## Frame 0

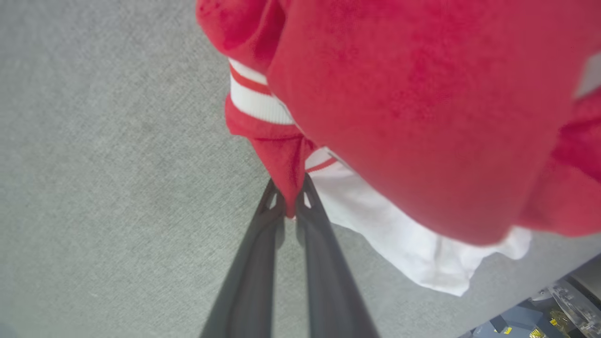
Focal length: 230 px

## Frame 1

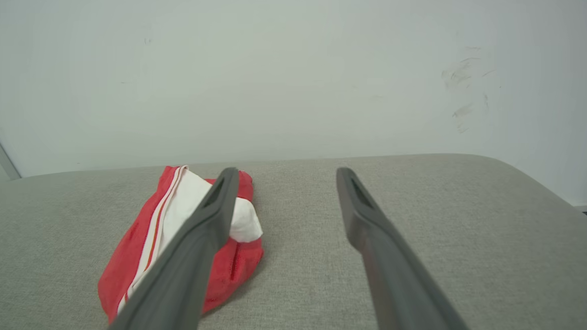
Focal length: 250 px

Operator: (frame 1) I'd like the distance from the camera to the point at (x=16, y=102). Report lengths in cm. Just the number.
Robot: 68.0
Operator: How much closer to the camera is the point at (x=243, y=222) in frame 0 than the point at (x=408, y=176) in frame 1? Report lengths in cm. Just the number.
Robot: 25.8
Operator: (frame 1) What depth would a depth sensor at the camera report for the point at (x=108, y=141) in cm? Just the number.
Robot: 72.1
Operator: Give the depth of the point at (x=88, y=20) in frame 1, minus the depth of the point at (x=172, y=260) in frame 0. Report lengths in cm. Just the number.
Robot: 41.6
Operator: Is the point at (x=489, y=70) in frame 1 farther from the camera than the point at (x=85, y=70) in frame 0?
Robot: Yes.
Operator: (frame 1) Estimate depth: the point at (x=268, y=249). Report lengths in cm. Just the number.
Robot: 27.1
